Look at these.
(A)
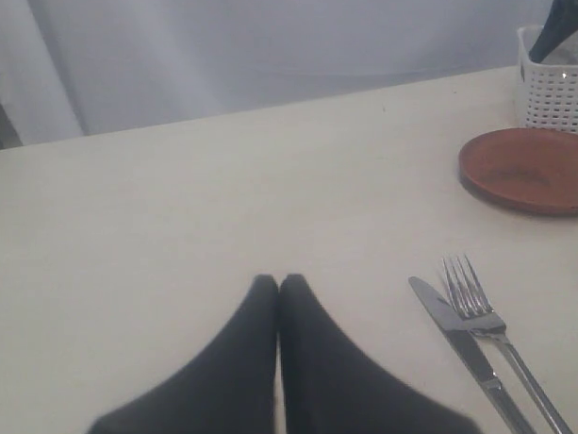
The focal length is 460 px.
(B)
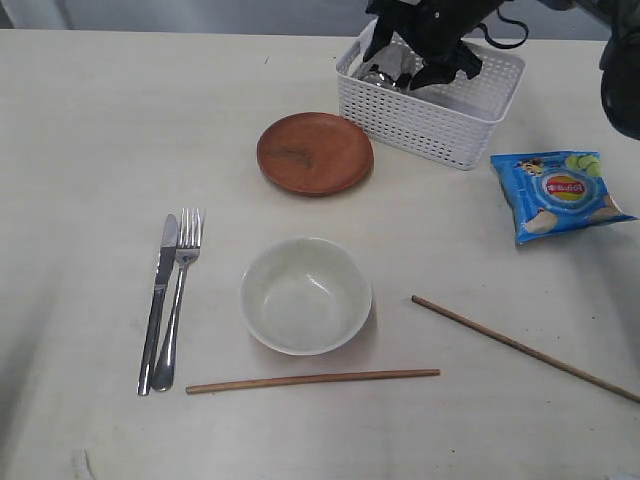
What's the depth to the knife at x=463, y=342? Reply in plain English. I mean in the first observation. Roughly 31.8 centimeters from the viewpoint.
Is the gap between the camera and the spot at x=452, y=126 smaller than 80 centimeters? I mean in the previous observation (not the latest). yes
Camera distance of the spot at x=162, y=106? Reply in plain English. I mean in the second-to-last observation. Maybe 80.3 centimeters.
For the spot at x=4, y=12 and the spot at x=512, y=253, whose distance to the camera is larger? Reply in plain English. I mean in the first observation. Farther: the spot at x=4, y=12
